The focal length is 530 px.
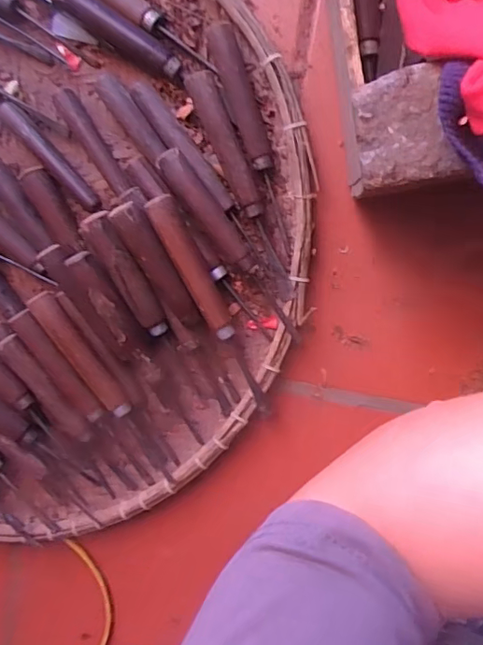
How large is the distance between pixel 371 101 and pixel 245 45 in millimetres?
164

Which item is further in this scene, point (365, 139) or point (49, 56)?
point (49, 56)

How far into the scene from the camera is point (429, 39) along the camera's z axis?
0.266 metres

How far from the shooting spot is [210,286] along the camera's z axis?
415 mm

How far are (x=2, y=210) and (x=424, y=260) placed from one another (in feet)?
1.130

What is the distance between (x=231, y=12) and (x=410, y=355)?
0.973 feet

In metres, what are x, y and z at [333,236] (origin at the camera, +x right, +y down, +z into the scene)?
(0.075, -0.070, 0.423)

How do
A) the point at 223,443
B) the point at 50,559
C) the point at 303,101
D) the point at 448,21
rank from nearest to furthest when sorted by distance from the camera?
1. the point at 448,21
2. the point at 303,101
3. the point at 223,443
4. the point at 50,559

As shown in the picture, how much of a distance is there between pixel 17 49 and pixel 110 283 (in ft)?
0.657

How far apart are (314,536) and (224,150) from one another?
0.295m

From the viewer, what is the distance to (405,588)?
0.557ft

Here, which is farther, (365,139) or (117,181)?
(117,181)

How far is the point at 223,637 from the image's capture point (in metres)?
0.166

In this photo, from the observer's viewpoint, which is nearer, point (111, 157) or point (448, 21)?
point (448, 21)

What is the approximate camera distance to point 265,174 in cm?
40.8

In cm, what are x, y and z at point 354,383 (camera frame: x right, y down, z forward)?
(9.6, 5.1, 44.2)

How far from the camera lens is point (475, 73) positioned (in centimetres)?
24.2

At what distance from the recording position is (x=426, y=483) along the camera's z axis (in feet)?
0.540

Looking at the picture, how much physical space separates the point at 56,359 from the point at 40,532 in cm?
16.0

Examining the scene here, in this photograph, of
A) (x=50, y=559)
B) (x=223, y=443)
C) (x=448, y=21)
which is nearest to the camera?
(x=448, y=21)

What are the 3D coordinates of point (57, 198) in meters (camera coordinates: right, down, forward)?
(-0.145, -0.099, 0.426)

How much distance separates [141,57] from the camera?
40.1 centimetres

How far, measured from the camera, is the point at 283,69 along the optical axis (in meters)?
0.383
